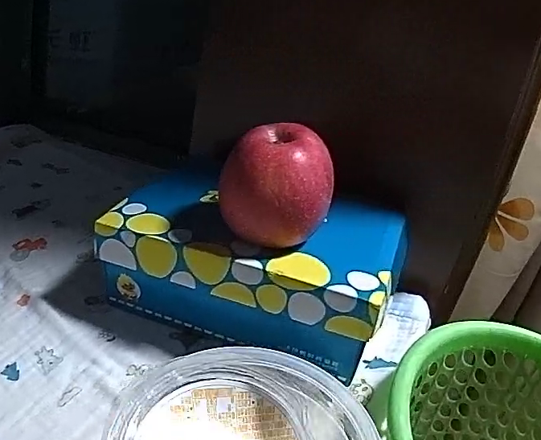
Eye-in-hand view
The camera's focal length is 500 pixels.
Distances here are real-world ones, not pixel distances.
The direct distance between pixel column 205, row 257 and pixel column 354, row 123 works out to 7.6 inches.
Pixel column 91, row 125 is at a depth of 31.0 inches.
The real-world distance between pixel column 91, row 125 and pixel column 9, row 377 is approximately 21.8 inches.
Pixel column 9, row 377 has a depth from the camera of 12.5 inches.
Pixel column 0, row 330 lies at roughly 14.2 inches from the camera.
